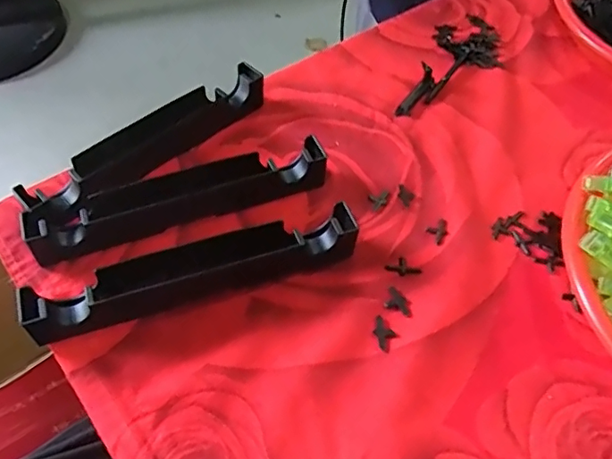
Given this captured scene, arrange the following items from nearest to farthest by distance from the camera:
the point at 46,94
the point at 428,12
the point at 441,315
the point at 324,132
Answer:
the point at 441,315
the point at 324,132
the point at 428,12
the point at 46,94

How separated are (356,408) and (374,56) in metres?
0.32

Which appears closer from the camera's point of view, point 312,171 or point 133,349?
point 133,349

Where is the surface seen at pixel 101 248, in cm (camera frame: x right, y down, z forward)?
(-13.3, 1.2, 35.5)

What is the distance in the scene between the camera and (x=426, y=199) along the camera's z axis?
15.39 inches

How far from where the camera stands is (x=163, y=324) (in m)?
0.32

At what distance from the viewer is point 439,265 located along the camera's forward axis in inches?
14.03

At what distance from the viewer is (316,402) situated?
0.986ft

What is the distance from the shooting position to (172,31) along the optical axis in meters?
1.46

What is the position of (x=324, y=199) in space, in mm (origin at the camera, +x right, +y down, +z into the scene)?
(13, -21, 390)

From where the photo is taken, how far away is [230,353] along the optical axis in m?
0.32

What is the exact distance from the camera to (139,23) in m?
1.44

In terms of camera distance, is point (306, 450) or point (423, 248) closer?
point (306, 450)

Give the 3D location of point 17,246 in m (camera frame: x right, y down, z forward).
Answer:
(-0.186, 0.011, 0.351)

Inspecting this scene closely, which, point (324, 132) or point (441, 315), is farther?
point (324, 132)

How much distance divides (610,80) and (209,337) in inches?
15.55

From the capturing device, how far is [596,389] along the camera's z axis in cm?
31.1

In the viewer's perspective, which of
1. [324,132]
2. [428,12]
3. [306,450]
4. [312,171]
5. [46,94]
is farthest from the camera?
[46,94]

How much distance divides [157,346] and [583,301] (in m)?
0.24

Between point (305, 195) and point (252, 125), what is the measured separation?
0.08m

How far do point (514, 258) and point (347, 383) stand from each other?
0.14m

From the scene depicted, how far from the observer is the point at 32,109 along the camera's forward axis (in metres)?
1.29

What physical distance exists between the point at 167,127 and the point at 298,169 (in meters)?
0.10
